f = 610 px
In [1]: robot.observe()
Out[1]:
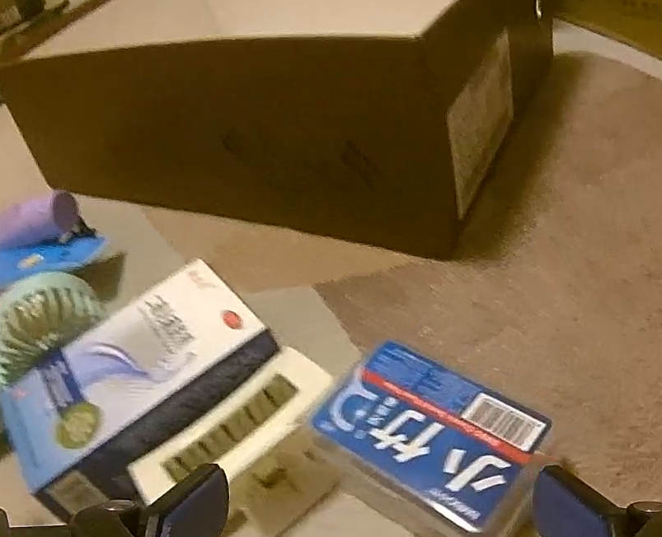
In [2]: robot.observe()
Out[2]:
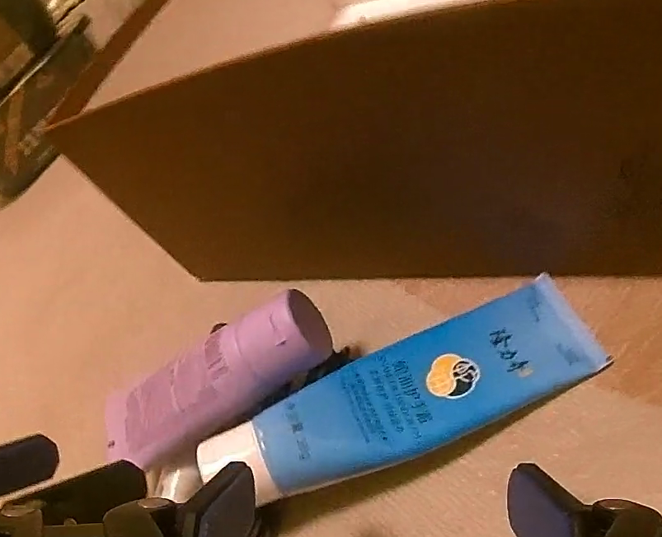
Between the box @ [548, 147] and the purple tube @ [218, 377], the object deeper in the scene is the purple tube.
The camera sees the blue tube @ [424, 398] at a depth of 199 mm.
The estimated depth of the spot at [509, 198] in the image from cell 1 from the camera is 334 mm.
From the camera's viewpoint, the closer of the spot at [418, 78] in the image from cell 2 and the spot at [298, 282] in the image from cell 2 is the spot at [418, 78] in the image from cell 2.
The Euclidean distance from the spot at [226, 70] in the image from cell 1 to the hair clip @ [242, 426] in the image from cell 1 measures 166 mm.
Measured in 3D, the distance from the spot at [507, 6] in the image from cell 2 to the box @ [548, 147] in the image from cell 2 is 48 mm.
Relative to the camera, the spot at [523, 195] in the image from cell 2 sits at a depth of 185 mm.
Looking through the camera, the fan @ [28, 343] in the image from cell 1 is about 261 mm away.
